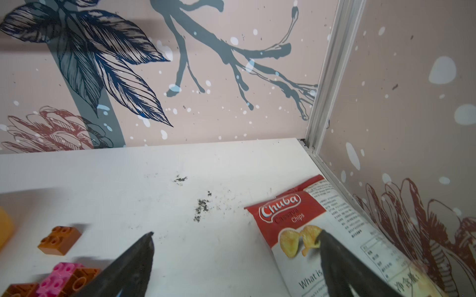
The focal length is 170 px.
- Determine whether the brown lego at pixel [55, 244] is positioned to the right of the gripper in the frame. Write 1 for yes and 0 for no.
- 0
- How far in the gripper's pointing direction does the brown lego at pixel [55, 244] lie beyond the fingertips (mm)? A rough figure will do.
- Around 93 millimetres.
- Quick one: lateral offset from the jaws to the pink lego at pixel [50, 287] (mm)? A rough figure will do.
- 230 millimetres left.
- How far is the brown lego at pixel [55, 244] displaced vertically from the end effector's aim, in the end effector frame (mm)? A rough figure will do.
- 140 millimetres down.
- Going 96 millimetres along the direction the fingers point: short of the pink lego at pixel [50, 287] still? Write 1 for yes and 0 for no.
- 0
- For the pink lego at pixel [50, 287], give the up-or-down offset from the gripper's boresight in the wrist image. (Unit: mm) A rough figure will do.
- 148 millimetres down.
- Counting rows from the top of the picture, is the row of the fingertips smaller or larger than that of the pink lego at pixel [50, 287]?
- Smaller.
